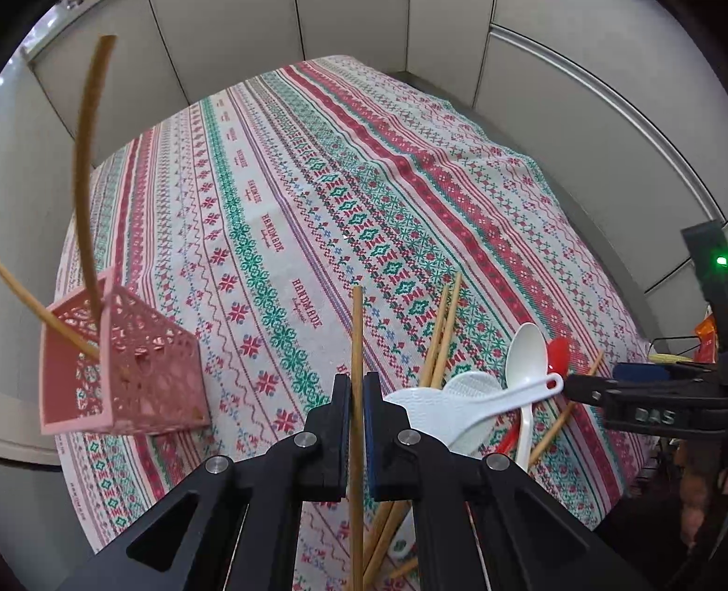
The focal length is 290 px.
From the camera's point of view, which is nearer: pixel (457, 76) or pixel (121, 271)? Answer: Pixel (121, 271)
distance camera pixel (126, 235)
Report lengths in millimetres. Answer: 246 mm
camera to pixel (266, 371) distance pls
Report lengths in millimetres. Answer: 182 mm
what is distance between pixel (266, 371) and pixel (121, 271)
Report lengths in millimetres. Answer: 214 mm
